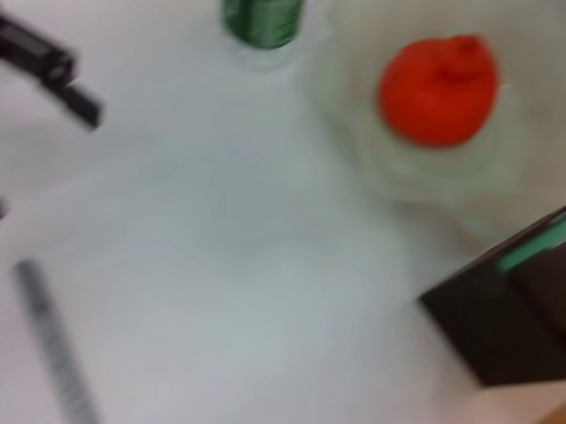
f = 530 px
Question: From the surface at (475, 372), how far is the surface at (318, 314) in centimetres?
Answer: Roughly 10.6 centimetres.

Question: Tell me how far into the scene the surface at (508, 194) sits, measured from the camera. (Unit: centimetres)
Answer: Roughly 39.1 centimetres.

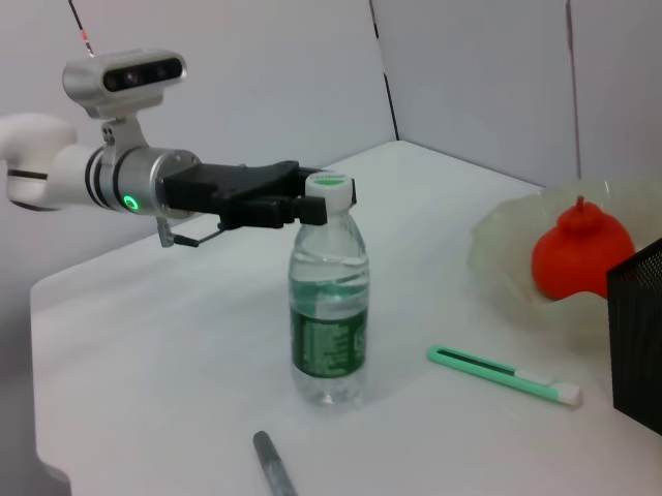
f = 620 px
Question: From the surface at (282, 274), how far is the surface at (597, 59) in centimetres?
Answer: Roughly 38.8 centimetres.

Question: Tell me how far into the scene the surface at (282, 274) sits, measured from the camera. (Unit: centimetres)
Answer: Roughly 71.3 centimetres.

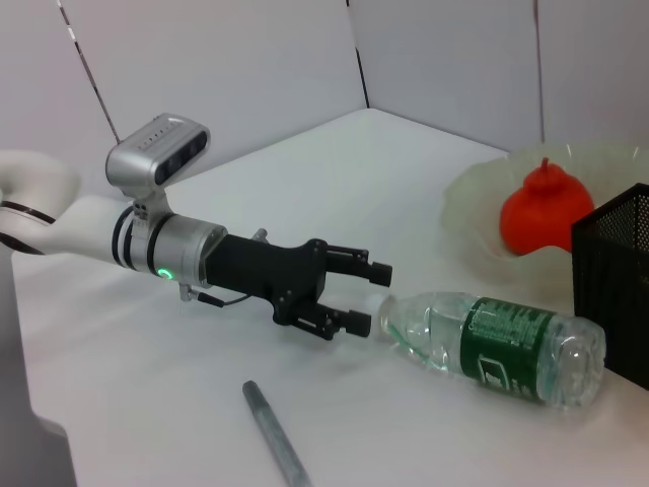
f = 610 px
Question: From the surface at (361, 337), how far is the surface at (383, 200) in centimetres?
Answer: Roughly 25.2 centimetres.

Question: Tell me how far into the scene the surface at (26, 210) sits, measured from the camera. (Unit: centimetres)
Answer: Roughly 52.3 centimetres.

